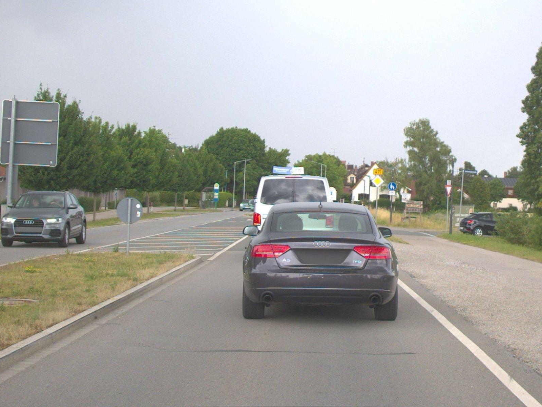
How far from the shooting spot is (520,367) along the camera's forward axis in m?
10.3

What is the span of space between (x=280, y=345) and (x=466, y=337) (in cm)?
218

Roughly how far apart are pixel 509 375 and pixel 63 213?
2407 centimetres

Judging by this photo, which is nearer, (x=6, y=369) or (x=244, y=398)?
(x=244, y=398)

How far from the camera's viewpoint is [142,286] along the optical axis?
1723 centimetres

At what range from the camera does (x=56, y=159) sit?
51543mm

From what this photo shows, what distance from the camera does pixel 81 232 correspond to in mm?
33194

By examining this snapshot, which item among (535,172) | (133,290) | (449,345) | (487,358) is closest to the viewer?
(487,358)

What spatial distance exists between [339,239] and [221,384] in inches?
148

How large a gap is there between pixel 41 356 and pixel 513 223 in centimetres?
4691

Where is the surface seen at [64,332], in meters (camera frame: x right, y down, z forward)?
(-2.07, 1.29, 11.69)

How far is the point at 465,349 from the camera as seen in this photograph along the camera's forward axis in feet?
37.7

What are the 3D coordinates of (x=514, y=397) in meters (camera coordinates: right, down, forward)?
(1.85, 1.46, 8.80)

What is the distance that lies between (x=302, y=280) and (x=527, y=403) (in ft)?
14.0

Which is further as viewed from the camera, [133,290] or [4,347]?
[133,290]

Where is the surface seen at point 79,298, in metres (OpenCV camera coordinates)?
(-2.51, 1.24, 15.28)

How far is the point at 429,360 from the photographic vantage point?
10.6 m

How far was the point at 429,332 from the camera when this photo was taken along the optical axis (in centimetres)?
1284

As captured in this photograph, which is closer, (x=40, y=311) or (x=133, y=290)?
(x=40, y=311)

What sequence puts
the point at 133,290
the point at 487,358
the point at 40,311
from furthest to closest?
the point at 133,290, the point at 40,311, the point at 487,358

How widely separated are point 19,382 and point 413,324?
5827mm

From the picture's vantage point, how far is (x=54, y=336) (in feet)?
36.9

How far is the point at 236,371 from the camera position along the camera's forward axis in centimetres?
978
